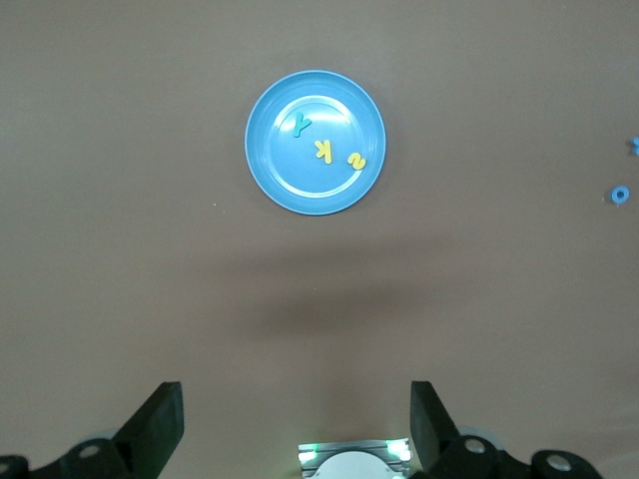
Expressed in the hand's own frame, the displacement to the blue plate at (268, 170) is 0.07 meters left, 0.13 meters up and 0.41 meters forward.
